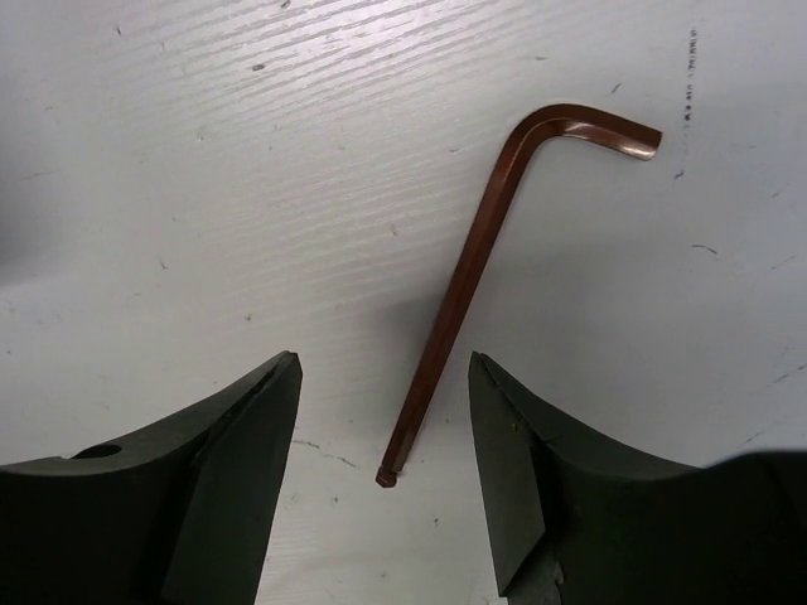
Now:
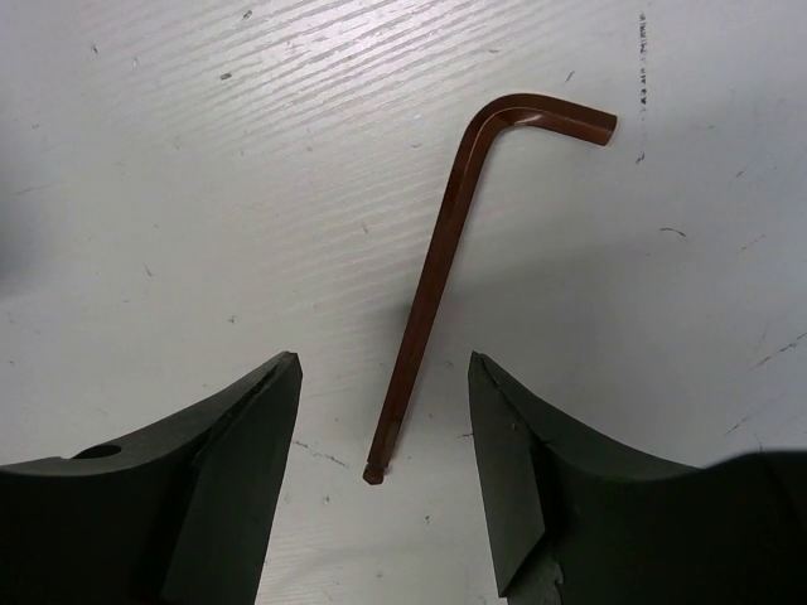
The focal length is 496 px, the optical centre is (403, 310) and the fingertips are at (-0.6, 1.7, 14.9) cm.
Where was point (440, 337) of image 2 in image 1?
[466, 343]
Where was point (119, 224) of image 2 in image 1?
[133, 215]
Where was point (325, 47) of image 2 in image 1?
[366, 43]
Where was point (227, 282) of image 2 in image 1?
[246, 280]
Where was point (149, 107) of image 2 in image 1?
[173, 95]
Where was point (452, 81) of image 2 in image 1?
[495, 86]
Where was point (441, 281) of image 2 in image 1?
[471, 287]
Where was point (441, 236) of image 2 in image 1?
[474, 241]
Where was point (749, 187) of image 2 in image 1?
[783, 209]
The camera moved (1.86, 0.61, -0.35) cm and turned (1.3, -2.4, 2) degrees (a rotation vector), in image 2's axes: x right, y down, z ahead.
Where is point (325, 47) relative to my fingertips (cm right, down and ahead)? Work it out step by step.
Same point in image 1: (366, 43)
Lens distortion: small
Corrected for the turn = (366, 43) rotated by (-1.3, 2.4, -2) degrees = (378, 59)
Shift in x = 378 - 325 = 53 px
Pixels from centre = 378 - 403 = -25 px
Depth = (focal length * move right - pixels from centre * move ahead) / shift = (496 * 1.86 - (-25) * (-0.35)) / 53 = (922.56 - 8.75) / 53 = 913.81 / 53 = 17.2 cm
Right of the camera = (x - centre x) * depth / focal length = (325 - 403) * 17.2 / 496 = -2.7 cm
Down from the camera = (y - centre y) * depth / focal length = (47 - 310) * 17.2 / 496 = -9.1 cm
Offset = (right, down, depth) - fingertips = (-2.7, -9.1, 17.2) - (-0.6, 1.7, 14.9) = (-2.1, -10.8, 2.3) cm
If I closed now, would that point be between the fingertips? no
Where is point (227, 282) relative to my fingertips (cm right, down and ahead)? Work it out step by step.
Same point in image 1: (246, 280)
Lens distortion: small
Corrected for the turn = (246, 280) rotated by (-1.3, 2.4, -2) degrees = (268, 297)
Shift in x = 268 - 227 = 41 px
Pixels from centre = 268 - 403 = -135 px
Depth = (focal length * move right - pixels from centre * move ahead) / shift = (496 * 1.86 - (-135) * (-0.35)) / 41 = (922.56 - 47.25) / 41 = 875.31 / 41 = 21.3 cm
Right of the camera = (x - centre x) * depth / focal length = (227 - 403) * 21.3 / 496 = -7.6 cm
Down from the camera = (y - centre y) * depth / focal length = (282 - 310) * 21.3 / 496 = -1.2 cm
Offset = (right, down, depth) - fingertips = (-7.6, -1.2, 21.3) - (-0.6, 1.7, 14.9) = (-7.0, -2.9, 6.4) cm
If I closed now, would that point be between the fingertips? no
